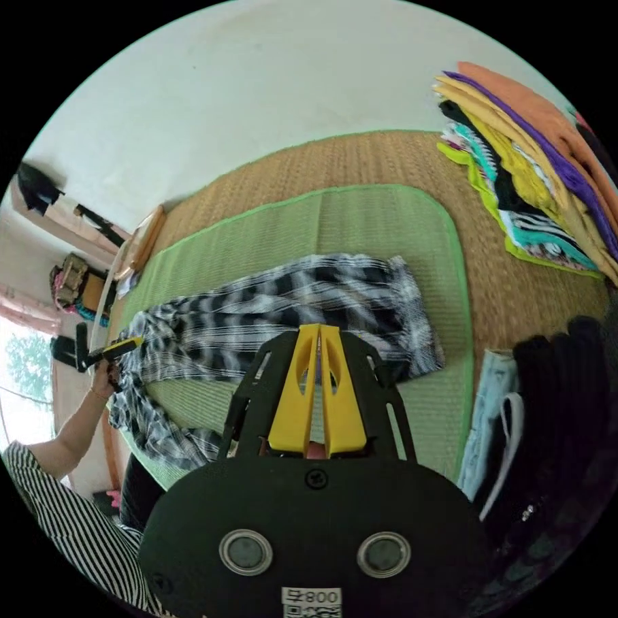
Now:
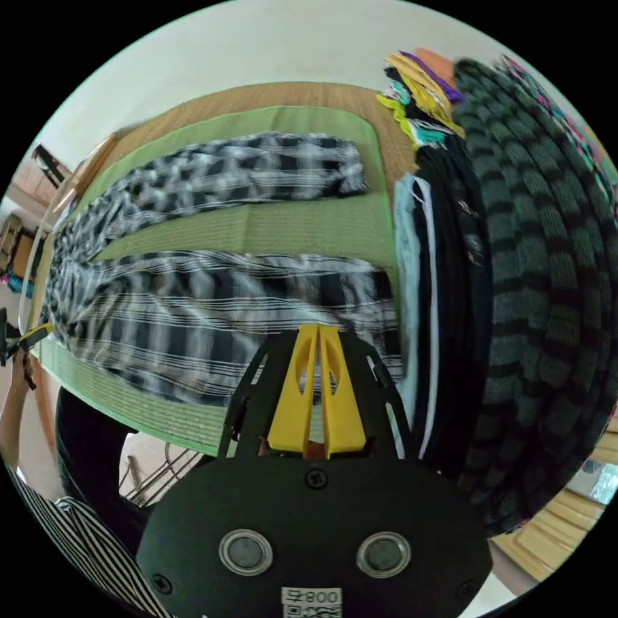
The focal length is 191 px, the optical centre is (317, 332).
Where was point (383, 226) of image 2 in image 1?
[455, 427]
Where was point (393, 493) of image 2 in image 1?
on the gripper
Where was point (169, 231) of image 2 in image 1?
[221, 390]
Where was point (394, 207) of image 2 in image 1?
[476, 392]
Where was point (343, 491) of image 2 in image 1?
on the gripper
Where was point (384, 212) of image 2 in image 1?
[462, 403]
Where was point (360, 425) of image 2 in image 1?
on the gripper
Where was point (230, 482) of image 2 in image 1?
on the gripper
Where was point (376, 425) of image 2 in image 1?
on the gripper
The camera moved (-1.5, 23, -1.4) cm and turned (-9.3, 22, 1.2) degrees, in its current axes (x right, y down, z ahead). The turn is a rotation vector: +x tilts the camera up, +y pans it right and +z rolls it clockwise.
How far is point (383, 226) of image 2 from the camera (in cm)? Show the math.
Same point in image 1: (455, 427)
Lens distortion: too large to triangulate
Estimated depth ≈ 24.9 cm
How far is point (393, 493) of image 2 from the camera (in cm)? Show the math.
Same point in image 1: it moves with the camera, so can't triangulate
Estimated depth ≈ 4.0 cm
